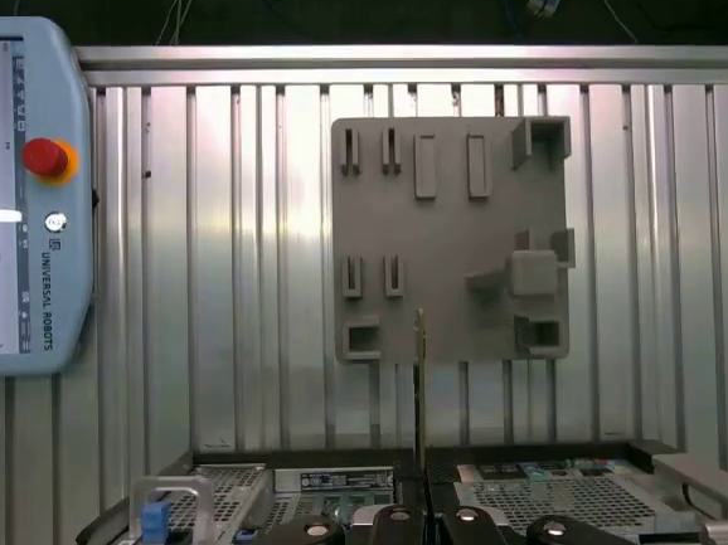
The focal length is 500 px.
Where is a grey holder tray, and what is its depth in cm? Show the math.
Position in the image: (450, 207)
Opposite edges: (452, 119), (454, 361)
Apparent size = √((454 − 452)² + (361 − 119)²) = 242 px
Actual size ≈ 21.5 cm
Distance = focal length × actual size / apparent size = 500 × 21.5 / 242 = 44.4 cm
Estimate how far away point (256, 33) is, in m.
1.285
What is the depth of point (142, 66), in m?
0.447
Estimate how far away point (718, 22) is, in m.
1.332
